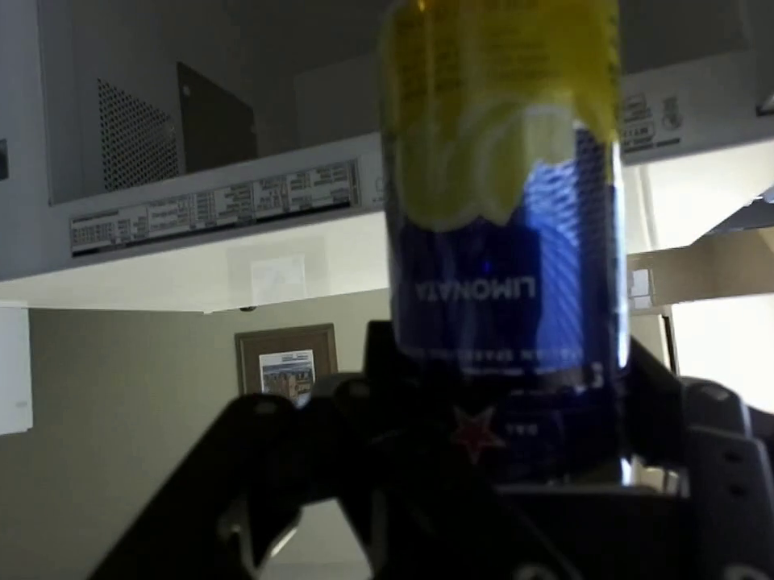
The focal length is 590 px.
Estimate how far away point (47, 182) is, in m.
0.331
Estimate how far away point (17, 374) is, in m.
2.234
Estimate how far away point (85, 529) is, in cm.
246.1
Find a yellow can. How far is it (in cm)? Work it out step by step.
Location: (503, 185)
Edges: (388, 244), (621, 236)
Apparent size = sqrt((621 - 388)^2 + (244 - 236)^2) = 233 px
Real size ≈ 5.2 cm
Distance from the camera = focal length * real size / apparent size = 590 * 5.2 / 233 = 13.2 cm
